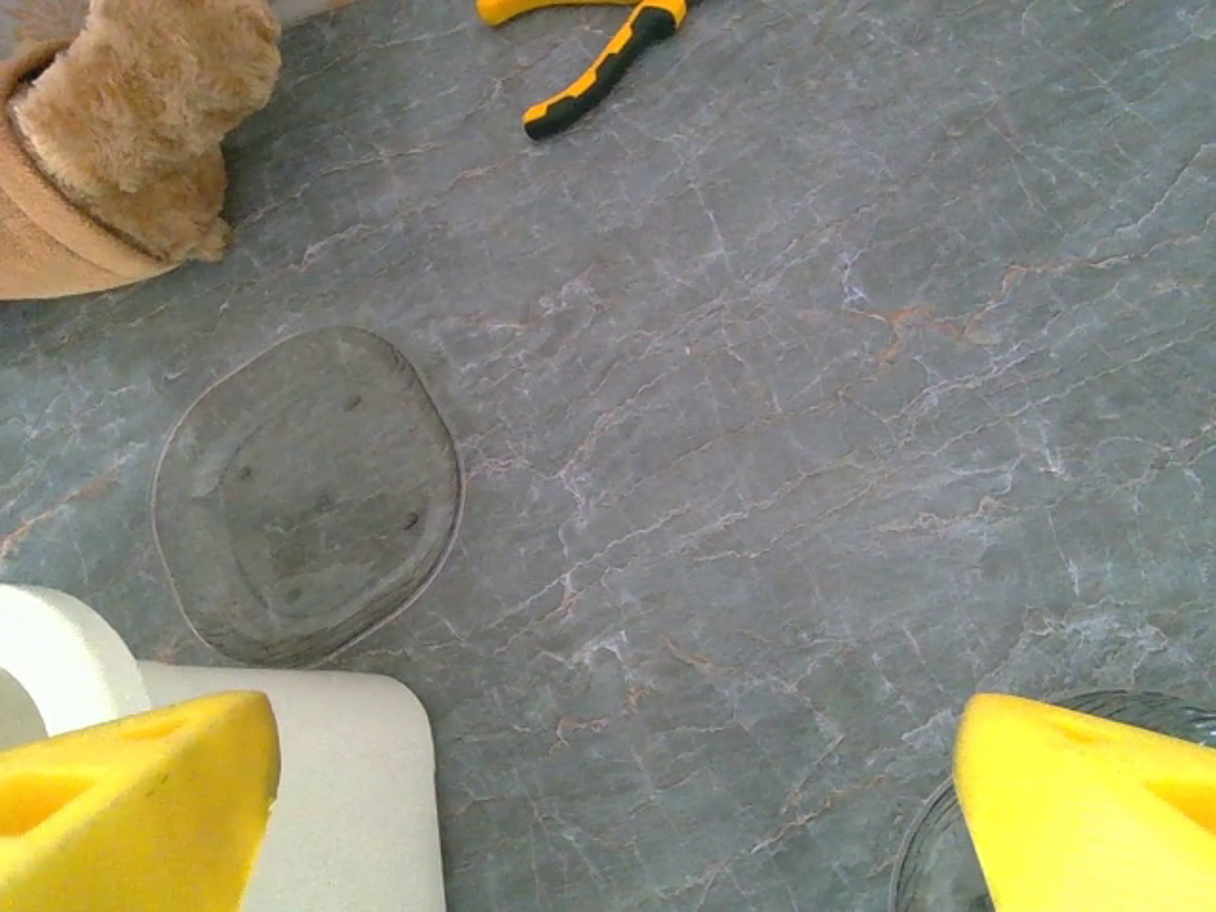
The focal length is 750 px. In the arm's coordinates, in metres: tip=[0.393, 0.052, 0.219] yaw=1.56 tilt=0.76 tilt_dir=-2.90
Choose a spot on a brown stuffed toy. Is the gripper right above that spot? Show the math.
Brown stuffed toy: pixel (116, 124)
Where the gripper would land: (740, 685)
Gap right in the picture ≈ -0.232 m
Gap up in the picture ≈ 0.217 m
Picture right, in the arm's axes = (cos(yaw), sin(yaw)) = (cos(1.56), sin(1.56)) = (0.011, 1.000)
Picture up, in the arm's axes = (-sin(yaw), cos(yaw)) = (-1.000, 0.011)
Move = gap right × picture right + gap up × picture up = -0.232 × (0.011, 1.000) + 0.217 × (-1.000, 0.011) = (-0.220, -0.230) m
New position = tip + move = (0.393, 0.052) + (-0.220, -0.230) = (0.173, -0.178) m
Distance to move = √((-0.220)² + (-0.230)²) = 0.318 m
Lined up (within 0.02 m)? 0.318 ≥ 0.02, so no
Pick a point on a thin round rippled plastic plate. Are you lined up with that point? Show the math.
Thin round rippled plastic plate: pixel (310, 485)
Where the gripper would land: (740, 685)
Gap right in the picture ≈ -0.192 m
Gap up in the picture ≈ 0.086 m
Picture right, in the arm's axes = (cos(yaw), sin(yaw)) = (cos(1.56), sin(1.56)) = (0.011, 1.000)
Picture up, in the arm's axes = (-sin(yaw), cos(yaw)) = (-1.000, 0.011)
Move = gap right × picture right + gap up × picture up = -0.192 × (0.011, 1.000) + 0.086 × (-1.000, 0.011) = (-0.088, -0.191) m
New position = tip + move = (0.393, 0.052) + (-0.088, -0.191) = (0.305, -0.139) m
Distance to move = √((-0.088)² + (-0.191)²) = 0.210 m
Lined up (within 0.02 m)? 0.210 ≥ 0.02, so no
